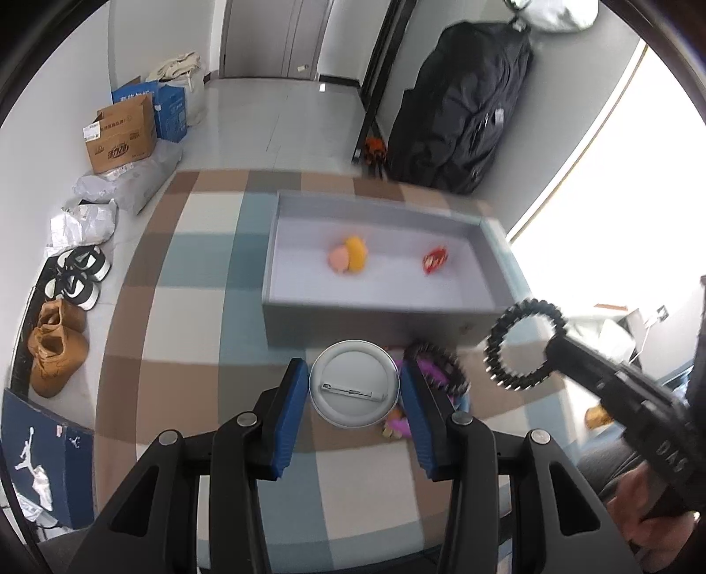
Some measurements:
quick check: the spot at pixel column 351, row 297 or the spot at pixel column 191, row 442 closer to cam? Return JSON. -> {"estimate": "spot at pixel column 191, row 442"}
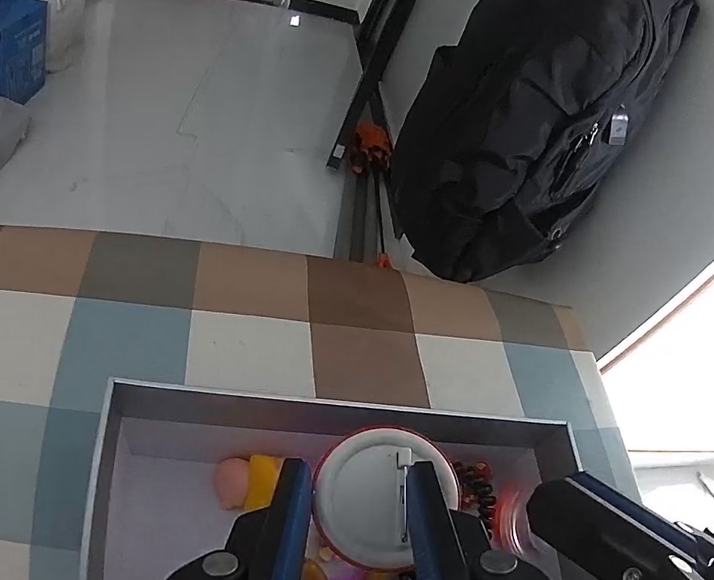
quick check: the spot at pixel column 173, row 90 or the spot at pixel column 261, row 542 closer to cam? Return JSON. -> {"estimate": "spot at pixel column 261, row 542"}
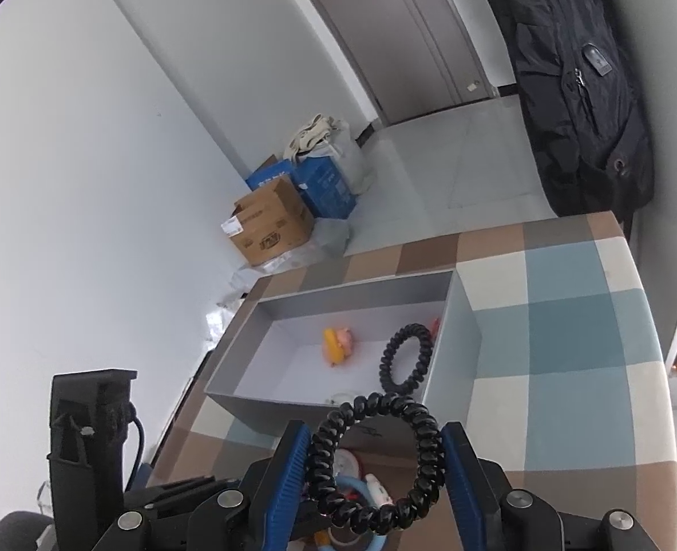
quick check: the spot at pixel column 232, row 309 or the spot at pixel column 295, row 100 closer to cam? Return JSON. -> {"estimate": "spot at pixel column 232, row 309"}
